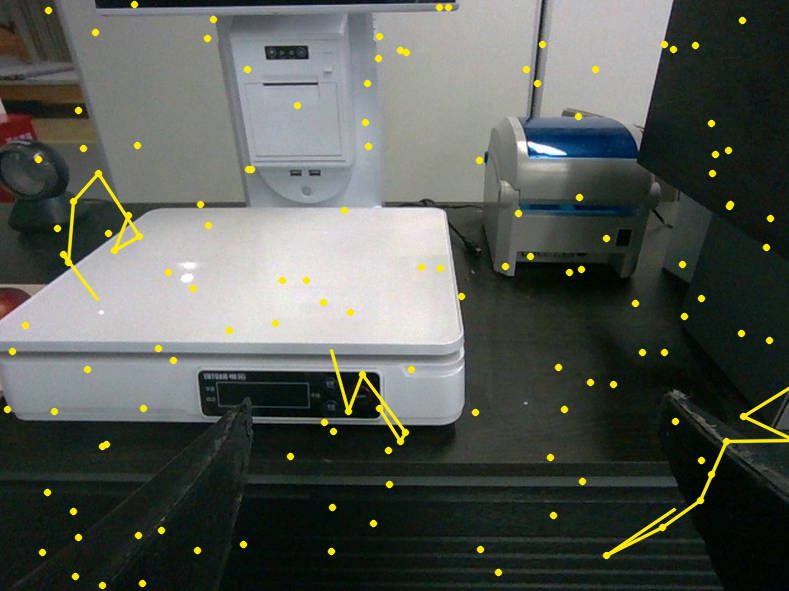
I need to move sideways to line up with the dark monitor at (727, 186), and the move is 22.3 centimeters right.
